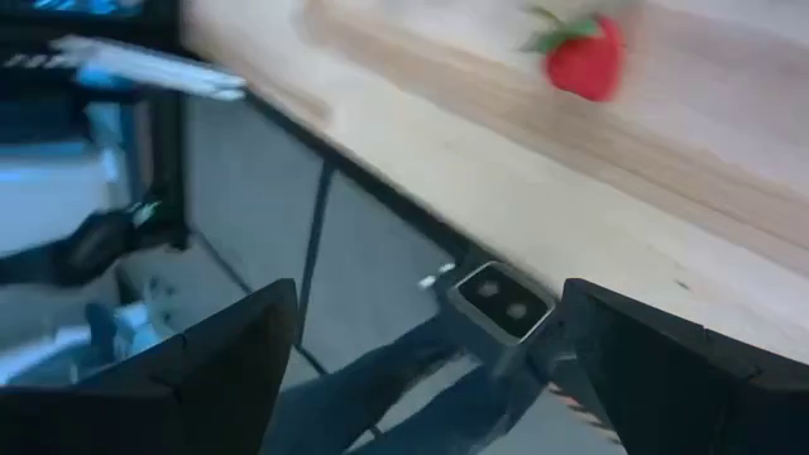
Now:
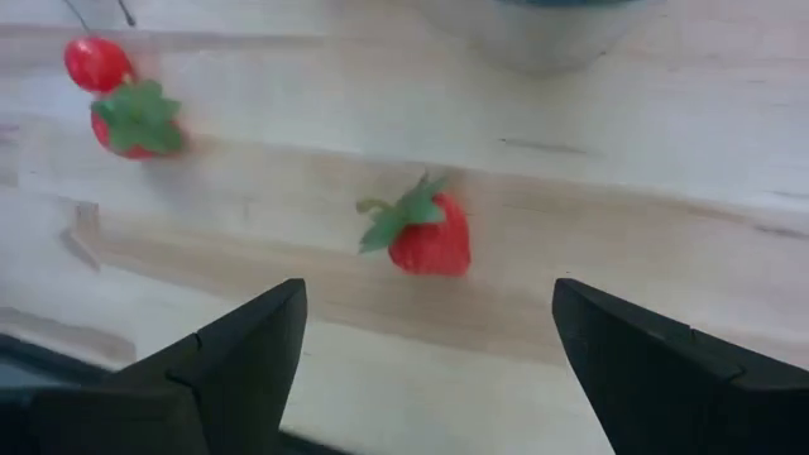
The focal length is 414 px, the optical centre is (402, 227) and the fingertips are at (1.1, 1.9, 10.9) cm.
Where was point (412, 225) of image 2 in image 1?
[572, 40]
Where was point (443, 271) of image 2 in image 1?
[584, 92]
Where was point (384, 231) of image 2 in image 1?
[546, 42]
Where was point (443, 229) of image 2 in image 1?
[597, 50]
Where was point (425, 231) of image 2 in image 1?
[581, 48]
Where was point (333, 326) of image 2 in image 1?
[476, 127]
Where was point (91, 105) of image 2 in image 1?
out of view
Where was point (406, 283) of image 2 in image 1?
[547, 101]
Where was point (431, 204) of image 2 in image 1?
[592, 20]
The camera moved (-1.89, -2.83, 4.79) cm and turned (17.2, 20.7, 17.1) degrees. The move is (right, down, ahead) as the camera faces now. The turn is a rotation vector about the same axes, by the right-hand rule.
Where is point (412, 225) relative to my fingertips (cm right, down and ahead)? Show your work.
Same point in image 1: (572, 40)
Lens distortion: small
Without the rotation = (572, 40) rotated by (-17.2, -20.7, -17.1) degrees = (372, 166)
Disparity in y = 166 - 225 = -59 px
Pixels from centre = 166 - 227 = -61 px
Depth = (focal length · move down - pixels from centre · move ahead) / disparity = (414 · (-2.83) - (-61) · 4.79) / (-59) = (-1171.62 - (-292.19)) / (-59) = -879.43 / (-59) = 14.9 cm
Right of the camera = (x - centre x) · depth / focal length = (412 - 402) · 14.9 / 414 = 0.4 cm
Down from the camera = (y - centre y) · depth / focal length = (225 - 227) · 14.9 / 414 = -0.1 cm
From the fingertips = (right, down, depth) - fingertips = (0.4, -0.1, 14.9) - (1.1, 1.9, 10.9) = (-0.7, -2.0, 4.0) cm
Between the fingers? no
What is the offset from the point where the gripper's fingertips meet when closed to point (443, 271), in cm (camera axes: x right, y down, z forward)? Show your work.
Same point in image 1: (584, 92)
Lens distortion: small
Without the rotation = (584, 92) rotated by (-17.2, -20.7, -17.1) degrees = (396, 205)
Disparity in y = 205 - 271 = -66 px
Pixels from centre = 205 - 227 = -22 px
Depth = (focal length · move down - pixels from centre · move ahead) / disparity = (414 · (-2.83) - (-22) · 4.79) / (-66) = (-1171.62 - (-105.38)) / (-66) = -1066.24 / (-66) = 16.2 cm
Right of the camera = (x - centre x) · depth / focal length = (443 - 402) · 16.2 / 414 = 1.6 cm
Down from the camera = (y - centre y) · depth / focal length = (271 - 227) · 16.2 / 414 = 1.7 cm
From the fingertips = (right, down, depth) - fingertips = (1.6, 1.7, 16.2) - (1.1, 1.9, 10.9) = (0.5, -0.2, 5.3) cm
Between the fingers? no
